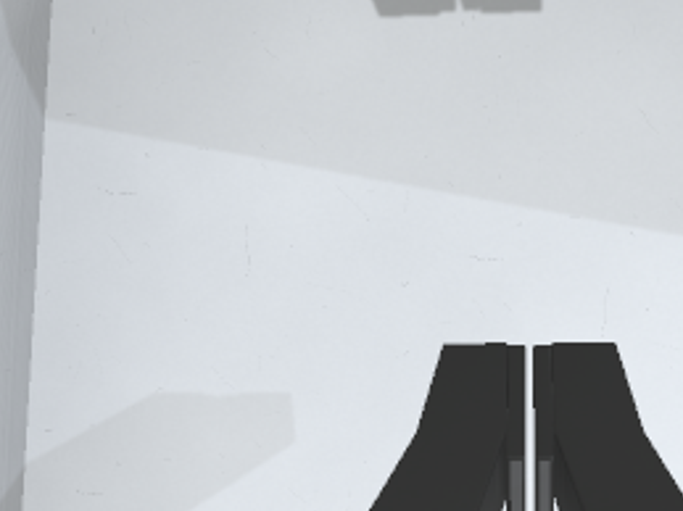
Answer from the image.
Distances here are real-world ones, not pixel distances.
The Euclidean distance from the spot at (185,143) to the spot at (423,317) measures 5 cm.
Seen from the camera, the spot at (663,190) lies at a depth of 20 cm.
From the viewpoint of this photo, the spot at (185,143) is 21 cm away.
The estimated depth of the spot at (338,472) from the camera is 23 cm.
The Euclidean distance from the spot at (663,190) to the spot at (338,472) measures 8 cm.
Seen from the camera, the spot at (423,317) lies at a depth of 22 cm.
